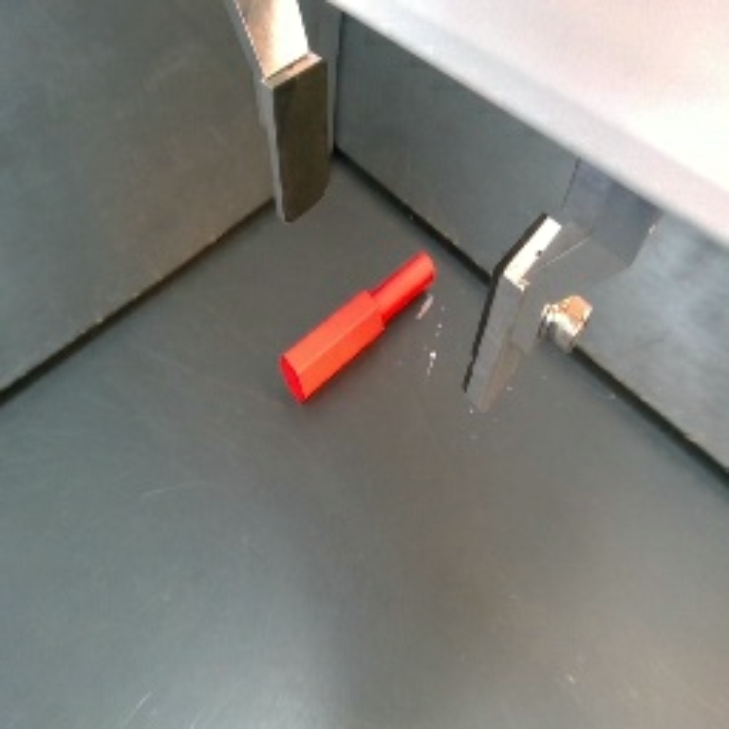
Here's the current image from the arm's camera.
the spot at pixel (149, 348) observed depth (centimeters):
25
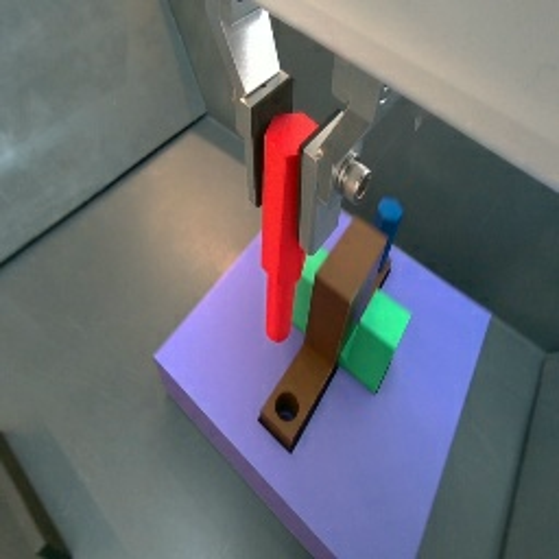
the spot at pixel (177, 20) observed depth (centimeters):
54
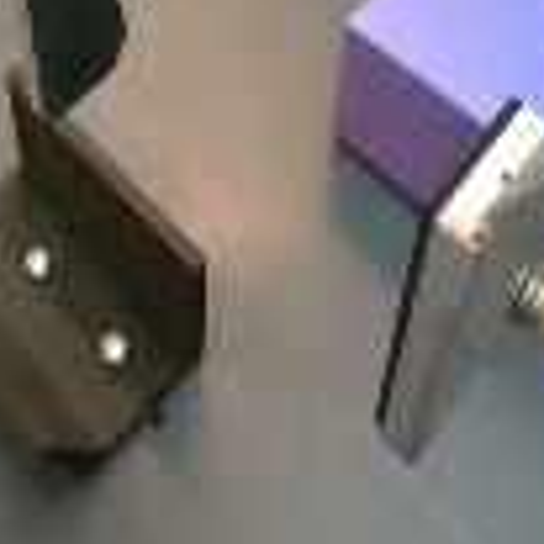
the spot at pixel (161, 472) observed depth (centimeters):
33
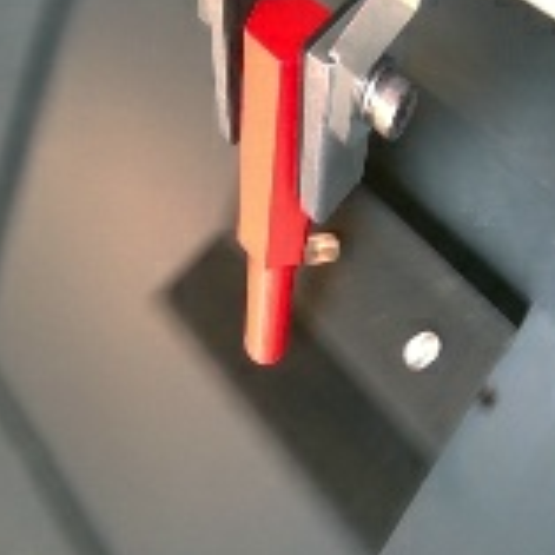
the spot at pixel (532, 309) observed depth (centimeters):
21
